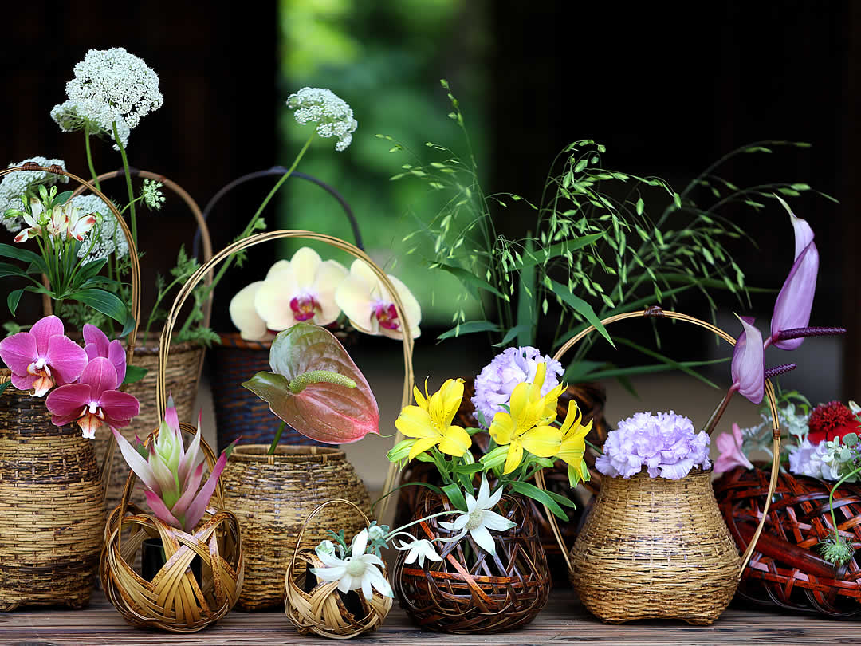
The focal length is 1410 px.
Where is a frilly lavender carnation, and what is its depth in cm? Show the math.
Pixel: (654, 447)
Endpoints: (595, 460), (708, 443)
Apparent size = √((708 - 595)² + (460 - 443)²) = 114 px
True size ≈ 7.7 cm
Distance = focal length · true size / apparent size = 1410 · 7.7 / 114 = 95.2 cm
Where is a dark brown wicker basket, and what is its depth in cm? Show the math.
Pixel: (474, 574)
Endpoints: (395, 590), (545, 561)
Apparent size = √((545 - 395)² + (590 - 561)²) = 153 px
True size ≈ 10.1 cm
Distance = focal length · true size / apparent size = 1410 · 10.1 / 153 = 93.1 cm
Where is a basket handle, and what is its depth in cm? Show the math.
Pixel: (275, 237)
Endpoints: (179, 293), (411, 337)
Apparent size = √((411 - 179)² + (337 - 293)²) = 236 px
True size ≈ 16.2 cm
Distance = focal length · true size / apparent size = 1410 · 16.2 / 236 = 96.8 cm
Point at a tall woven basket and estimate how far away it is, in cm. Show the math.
Pixel: (290, 467)
Endpoints: (275, 604), (319, 235)
Apparent size = √((319 - 275)² + (604 - 235)²) = 372 px
True size ≈ 25.8 cm
Distance = focal length · true size / apparent size = 1410 · 25.8 / 372 = 97.8 cm
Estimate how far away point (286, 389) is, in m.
0.96
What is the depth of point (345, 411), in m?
0.96
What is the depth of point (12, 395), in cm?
97.6
